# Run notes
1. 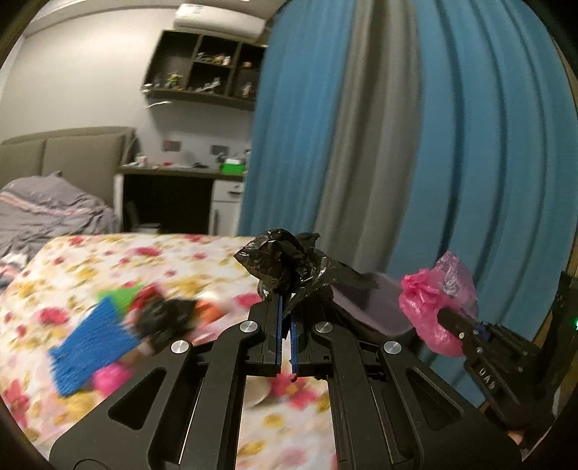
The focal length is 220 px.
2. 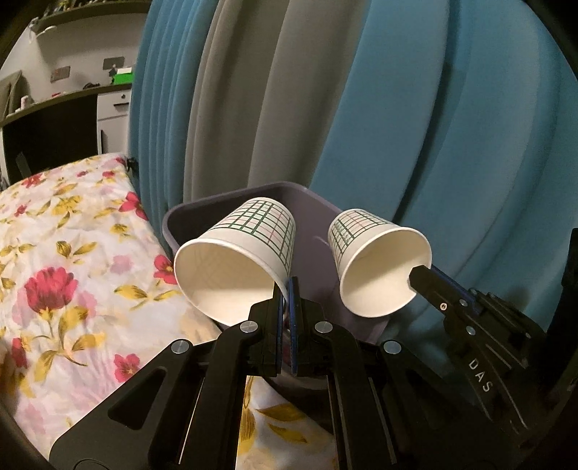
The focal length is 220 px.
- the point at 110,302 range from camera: 15 cm
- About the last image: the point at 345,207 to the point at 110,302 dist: 32 cm
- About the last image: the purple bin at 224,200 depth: 27 cm
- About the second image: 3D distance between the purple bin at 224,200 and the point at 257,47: 27 cm
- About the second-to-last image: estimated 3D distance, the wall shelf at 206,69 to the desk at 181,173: 99 cm
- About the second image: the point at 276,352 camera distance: 7 cm
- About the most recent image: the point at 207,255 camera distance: 13 cm
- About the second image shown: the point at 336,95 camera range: 28 cm
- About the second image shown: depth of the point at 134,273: 19 cm
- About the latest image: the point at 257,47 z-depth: 27 cm
